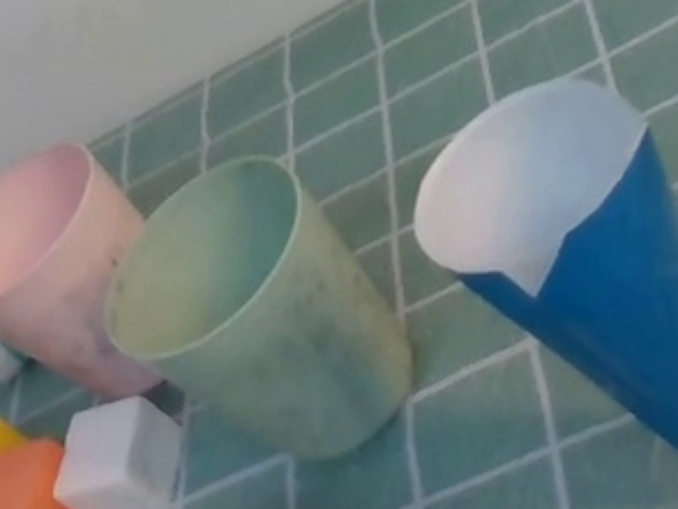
the green cup grasp width: 71 mm
distance camera to the green cup: 420 mm
longest extent of the green cup: 107 mm
